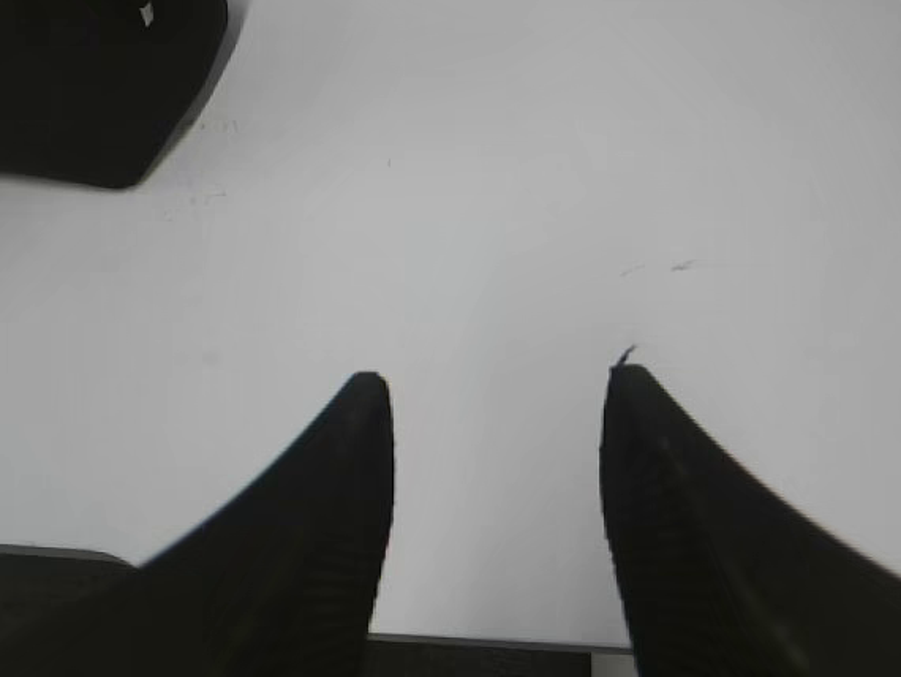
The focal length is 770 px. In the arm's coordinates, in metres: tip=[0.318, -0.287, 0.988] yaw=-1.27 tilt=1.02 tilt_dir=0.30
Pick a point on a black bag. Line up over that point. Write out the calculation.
Black bag: pixel (114, 8)
Where the gripper would land: (487, 647)
Offset right in the picture ≈ -0.189 m
Offset up in the picture ≈ 0.287 m
Picture right, in the arm's axes = (cos(yaw), sin(yaw)) = (cos(-1.27), sin(-1.27)) = (0.296, -0.955)
Picture up, in the arm's axes = (-sin(yaw), cos(yaw)) = (0.955, 0.296)
Move = offset right × picture right + offset up × picture up = -0.189 × (0.296, -0.955) + 0.287 × (0.955, 0.296) = (0.218, 0.265) m
Goal = tip + move = (0.318, -0.287) + (0.218, 0.265) = (0.536, -0.022) m
Length of the move = √(0.218² + 0.265²) = 0.343 m
Lined up before the move (within 0.02 m)? 0.343 ≥ 0.02, so no
